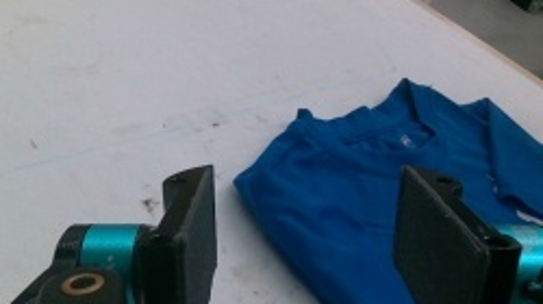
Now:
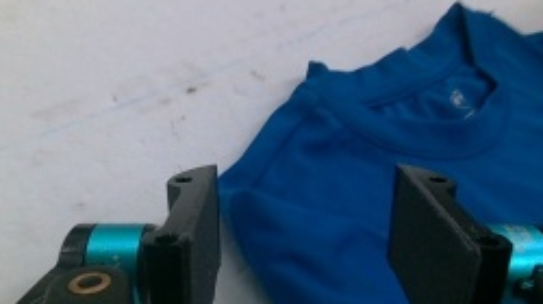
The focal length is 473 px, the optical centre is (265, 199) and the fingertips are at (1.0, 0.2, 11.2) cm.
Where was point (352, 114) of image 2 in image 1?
[330, 144]
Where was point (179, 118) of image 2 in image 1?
[208, 141]
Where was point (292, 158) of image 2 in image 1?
[287, 168]
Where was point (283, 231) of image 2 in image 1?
[282, 212]
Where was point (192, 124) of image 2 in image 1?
[217, 145]
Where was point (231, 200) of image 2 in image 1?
[247, 186]
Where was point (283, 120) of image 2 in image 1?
[280, 144]
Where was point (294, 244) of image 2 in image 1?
[290, 222]
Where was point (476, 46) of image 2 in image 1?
[420, 108]
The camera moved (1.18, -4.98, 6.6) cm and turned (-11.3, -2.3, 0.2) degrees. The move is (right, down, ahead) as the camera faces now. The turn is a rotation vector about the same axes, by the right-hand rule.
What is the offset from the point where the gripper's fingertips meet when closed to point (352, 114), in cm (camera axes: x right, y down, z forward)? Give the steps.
Match in image 1: (330, 144)
Lens distortion: small
With the camera's turn undone = (330, 144) rotated by (11.3, 2.3, -0.2) degrees = (352, 45)
Shift in y = 45 − 114 = -69 px
Pixels from centre = 45 − 199 = -154 px
Depth = (focal length × move down − pixels from centre × move ahead) ÷ shift = (473 × (-4.98) − (-154) × 6.6) ÷ (-69) = (-2355.54 − (-1016.4)) ÷ (-69) = -1339.14 ÷ (-69) = 19.4 cm
Right of the camera = (x − centre x) × depth ÷ focal length = (352 − 265) × 19.4 ÷ 473 = 3.6 cm
Down from the camera = (y − centre y) × depth ÷ focal length = (114 − 199) × 19.4 ÷ 473 = -3.5 cm
From the fingertips = (right, down, depth) − fingertips = (3.6, -3.5, 19.4) − (1.0, 0.2, 11.2) = (2.6, -3.7, 8.2) cm
Between the fingers? no
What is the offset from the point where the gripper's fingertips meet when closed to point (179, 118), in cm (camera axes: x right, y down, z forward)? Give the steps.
Match in image 1: (208, 141)
Lens distortion: small
With the camera's turn undone = (208, 141) rotated by (11.3, 2.3, -0.2) degrees = (225, 43)
Shift in y = 43 − 118 = -75 px
Pixels from centre = 43 − 199 = -156 px
Depth = (focal length × move down − pixels from centre × move ahead) ÷ shift = (473 × (-4.98) − (-156) × 6.6) ÷ (-75) = (-2355.54 − (-1029.6)) ÷ (-75) = -1325.94 ÷ (-75) = 17.7 cm
Right of the camera = (x − centre x) × depth ÷ focal length = (179 − 265) × 17.7 ÷ 473 = -3.2 cm
Down from the camera = (y − centre y) × depth ÷ focal length = (118 − 199) × 17.7 ÷ 473 = -3.0 cm
From the fingertips = (right, down, depth) − fingertips = (-3.2, -3.0, 17.7) − (1.0, 0.2, 11.2) = (-4.2, -3.2, 6.5) cm
Between the fingers? no
